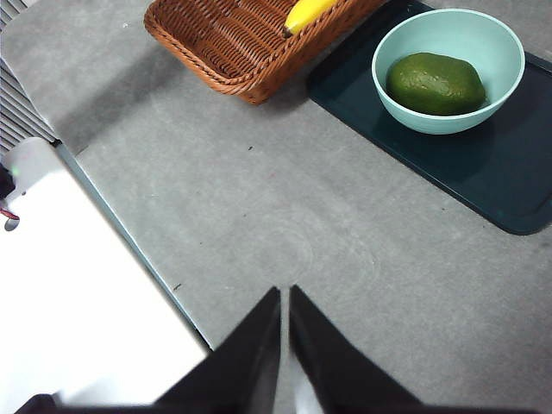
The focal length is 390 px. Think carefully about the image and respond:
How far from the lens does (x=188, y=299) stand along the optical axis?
0.358 metres

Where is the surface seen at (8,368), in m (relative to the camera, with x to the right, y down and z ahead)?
(-0.263, 0.157, 0.371)

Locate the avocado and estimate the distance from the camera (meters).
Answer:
(435,84), 0.330 meters

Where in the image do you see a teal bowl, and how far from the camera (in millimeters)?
[448,121], 311 millimeters

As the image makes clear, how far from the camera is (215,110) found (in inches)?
17.52

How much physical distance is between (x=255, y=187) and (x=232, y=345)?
30.9 cm

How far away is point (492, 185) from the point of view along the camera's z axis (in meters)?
0.332

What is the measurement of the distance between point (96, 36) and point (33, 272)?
341mm

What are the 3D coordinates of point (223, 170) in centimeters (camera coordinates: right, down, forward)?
(-6.2, -3.7, 40.8)

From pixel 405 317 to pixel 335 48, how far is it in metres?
0.296

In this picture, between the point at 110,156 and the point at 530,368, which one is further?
the point at 110,156

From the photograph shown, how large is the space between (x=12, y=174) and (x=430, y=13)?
0.499 m

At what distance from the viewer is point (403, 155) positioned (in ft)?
1.186

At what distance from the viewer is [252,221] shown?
14.77 inches

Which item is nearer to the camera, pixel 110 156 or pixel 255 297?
pixel 255 297

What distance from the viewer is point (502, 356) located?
28.3cm

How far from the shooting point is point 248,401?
0.071 meters

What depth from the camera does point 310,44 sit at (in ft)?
1.280

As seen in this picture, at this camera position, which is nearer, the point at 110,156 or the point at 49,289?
the point at 49,289
